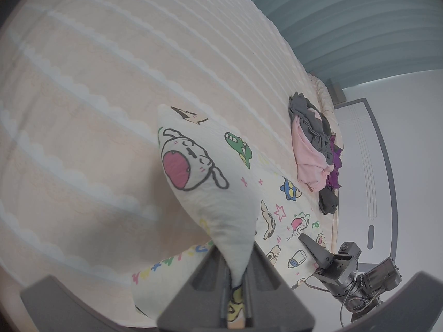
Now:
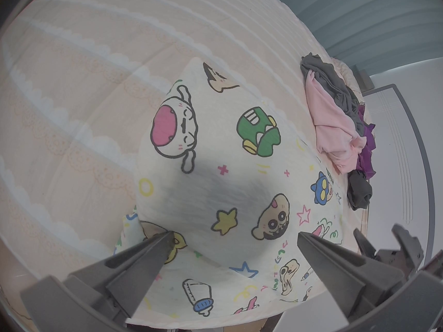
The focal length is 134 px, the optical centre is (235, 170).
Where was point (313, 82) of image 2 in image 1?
[298, 129]
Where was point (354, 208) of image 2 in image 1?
[324, 214]
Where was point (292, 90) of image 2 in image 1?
[283, 141]
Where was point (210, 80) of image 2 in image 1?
moved
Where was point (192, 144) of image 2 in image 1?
moved
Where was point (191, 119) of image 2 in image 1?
moved
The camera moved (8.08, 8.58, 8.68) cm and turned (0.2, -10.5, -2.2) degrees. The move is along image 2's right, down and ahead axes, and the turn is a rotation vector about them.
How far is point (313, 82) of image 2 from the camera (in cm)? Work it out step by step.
Same point in image 1: (298, 129)
Lens distortion: too large to triangulate
Depth by eye ≈ 24.3 cm
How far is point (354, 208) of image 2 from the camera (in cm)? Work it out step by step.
Same point in image 1: (324, 214)
Lens distortion: too large to triangulate
Depth by eye ≈ 34.9 cm
